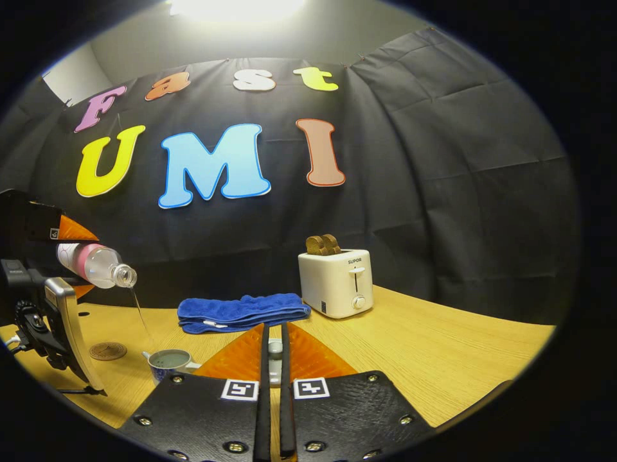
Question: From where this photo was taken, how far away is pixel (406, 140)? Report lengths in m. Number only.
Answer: 0.648

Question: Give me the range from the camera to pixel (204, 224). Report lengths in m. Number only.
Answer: 0.584

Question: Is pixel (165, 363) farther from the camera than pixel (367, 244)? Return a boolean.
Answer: false

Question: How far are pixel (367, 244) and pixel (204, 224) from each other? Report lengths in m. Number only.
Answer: 0.572

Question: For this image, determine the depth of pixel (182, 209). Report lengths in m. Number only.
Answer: 0.567

